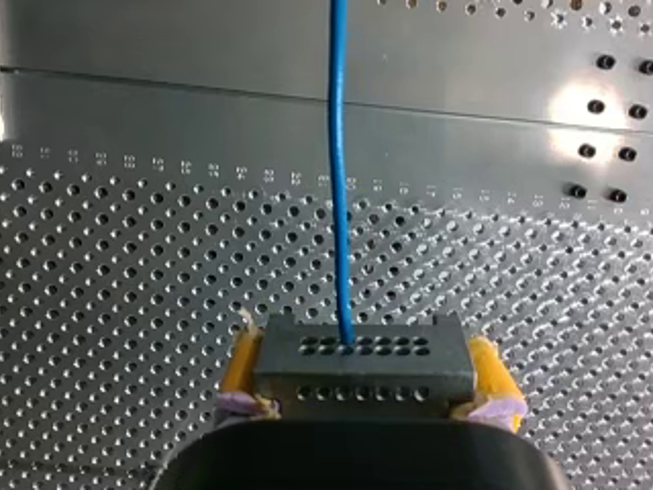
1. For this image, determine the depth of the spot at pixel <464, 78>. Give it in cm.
Approx. 43cm
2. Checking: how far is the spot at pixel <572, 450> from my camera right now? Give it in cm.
Approx. 51cm
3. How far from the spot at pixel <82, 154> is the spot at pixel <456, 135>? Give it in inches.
Approx. 11in
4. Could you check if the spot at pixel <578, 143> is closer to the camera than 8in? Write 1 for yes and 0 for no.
0
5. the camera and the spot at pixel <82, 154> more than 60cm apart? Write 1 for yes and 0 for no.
0
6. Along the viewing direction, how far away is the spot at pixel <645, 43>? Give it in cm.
Approx. 41cm
